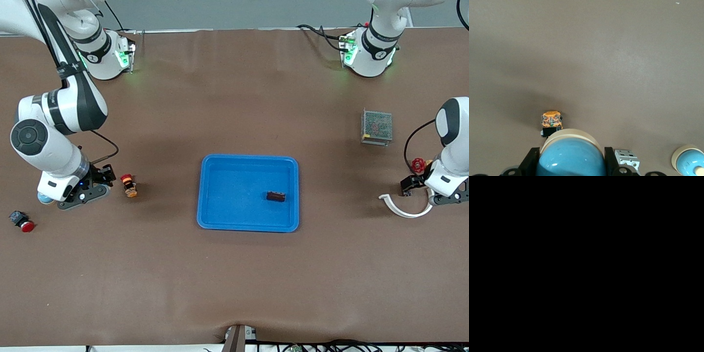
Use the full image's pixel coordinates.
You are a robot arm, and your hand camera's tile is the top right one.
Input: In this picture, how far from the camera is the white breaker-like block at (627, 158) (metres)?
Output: 0.309
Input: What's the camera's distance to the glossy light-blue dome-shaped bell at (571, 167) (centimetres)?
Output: 12.2
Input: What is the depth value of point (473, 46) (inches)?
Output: 11.6
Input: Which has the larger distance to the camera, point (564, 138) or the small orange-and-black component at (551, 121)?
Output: small orange-and-black component at (551, 121)
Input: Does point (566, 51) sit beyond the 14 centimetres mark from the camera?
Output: yes
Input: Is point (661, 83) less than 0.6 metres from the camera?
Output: yes
